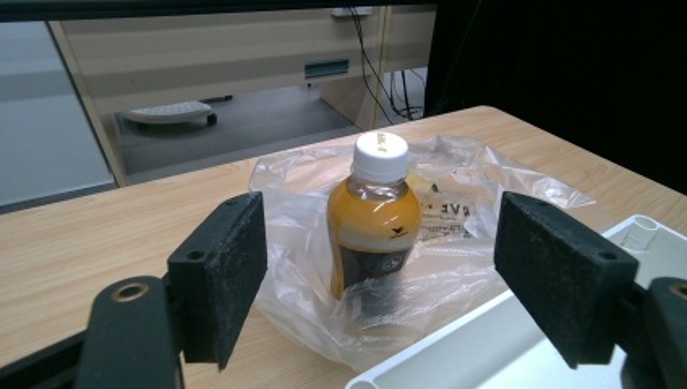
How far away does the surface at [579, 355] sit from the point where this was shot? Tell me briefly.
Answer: Roughly 2.8 inches.
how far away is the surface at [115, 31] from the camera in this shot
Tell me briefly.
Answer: Roughly 43.5 inches from the viewpoint.
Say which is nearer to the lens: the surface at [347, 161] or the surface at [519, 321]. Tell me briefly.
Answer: Should be the surface at [519, 321].
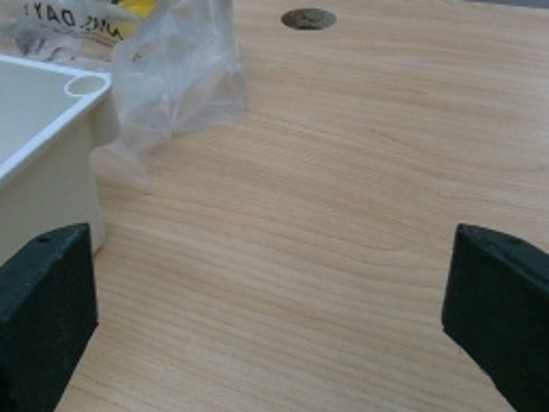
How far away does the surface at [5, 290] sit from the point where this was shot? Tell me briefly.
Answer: Roughly 2.6 inches.
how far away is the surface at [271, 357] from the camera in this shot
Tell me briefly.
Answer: Roughly 7.4 inches from the viewpoint.
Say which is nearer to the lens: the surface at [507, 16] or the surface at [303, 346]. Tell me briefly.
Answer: Should be the surface at [303, 346].
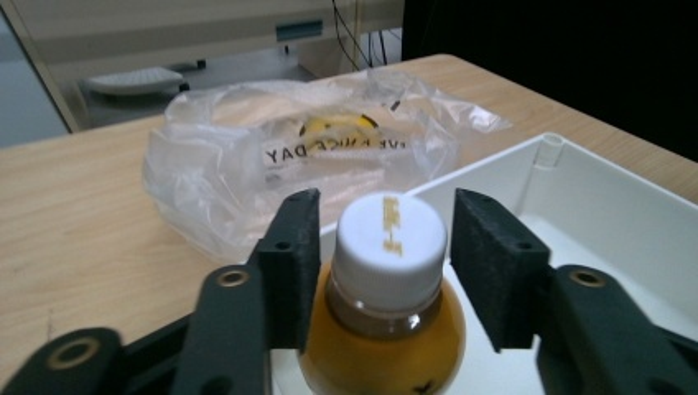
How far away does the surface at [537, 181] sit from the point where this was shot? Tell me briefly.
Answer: Roughly 12.7 inches.
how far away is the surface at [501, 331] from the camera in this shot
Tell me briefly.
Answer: Roughly 3.0 inches from the viewpoint.
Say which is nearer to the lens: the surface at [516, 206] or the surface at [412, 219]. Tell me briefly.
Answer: Should be the surface at [412, 219].
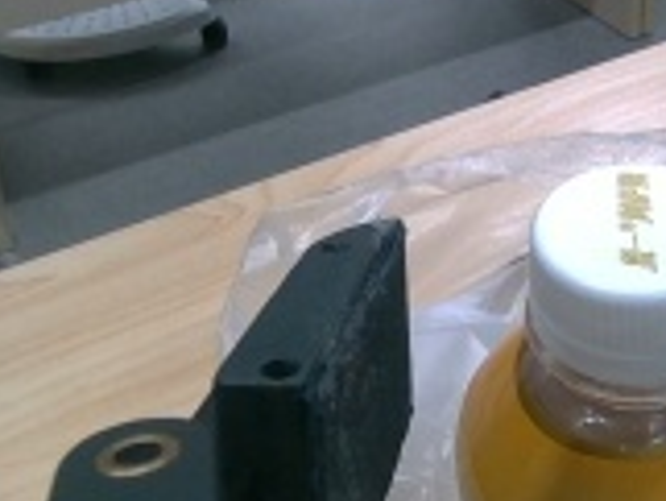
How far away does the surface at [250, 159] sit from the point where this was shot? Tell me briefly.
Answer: Roughly 62.0 inches.
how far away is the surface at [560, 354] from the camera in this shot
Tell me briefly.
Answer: Roughly 4.8 inches from the viewpoint.
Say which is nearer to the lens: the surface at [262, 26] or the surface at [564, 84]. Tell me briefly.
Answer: Should be the surface at [564, 84].
